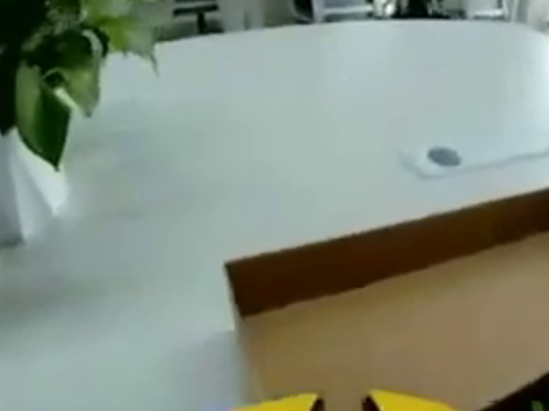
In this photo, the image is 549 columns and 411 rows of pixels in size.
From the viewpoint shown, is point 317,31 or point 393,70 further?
point 317,31

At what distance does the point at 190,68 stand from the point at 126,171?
1.049 ft

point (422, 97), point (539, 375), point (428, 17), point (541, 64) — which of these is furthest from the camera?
point (428, 17)

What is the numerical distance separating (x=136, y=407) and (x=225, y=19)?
9.073 feet

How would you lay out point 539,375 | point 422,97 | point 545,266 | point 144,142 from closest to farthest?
point 539,375 < point 545,266 < point 144,142 < point 422,97

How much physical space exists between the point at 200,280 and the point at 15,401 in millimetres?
183

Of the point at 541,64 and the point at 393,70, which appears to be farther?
the point at 541,64

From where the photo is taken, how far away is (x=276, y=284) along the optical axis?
287mm

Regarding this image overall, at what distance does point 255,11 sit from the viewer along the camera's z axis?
2.622 metres

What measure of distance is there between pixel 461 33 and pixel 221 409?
0.949 m

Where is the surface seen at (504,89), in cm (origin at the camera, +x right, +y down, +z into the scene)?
(37.6, -19.6, 63.0)

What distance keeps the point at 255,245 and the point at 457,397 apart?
0.234 m

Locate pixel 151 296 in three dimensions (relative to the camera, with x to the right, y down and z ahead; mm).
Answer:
(-101, 72, 336)

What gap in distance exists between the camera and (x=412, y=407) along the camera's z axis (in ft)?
0.315

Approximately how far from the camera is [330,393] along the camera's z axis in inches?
7.72

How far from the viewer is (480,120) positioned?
54.3 cm

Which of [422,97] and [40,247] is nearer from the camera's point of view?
[40,247]

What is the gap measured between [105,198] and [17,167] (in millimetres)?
111

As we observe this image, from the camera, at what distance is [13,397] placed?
259 millimetres

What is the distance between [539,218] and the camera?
1.080 feet

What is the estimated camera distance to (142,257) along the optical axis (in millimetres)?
370

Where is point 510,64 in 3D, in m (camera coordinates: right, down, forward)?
(0.457, -0.282, 0.734)

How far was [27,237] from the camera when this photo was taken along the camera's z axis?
0.394 meters
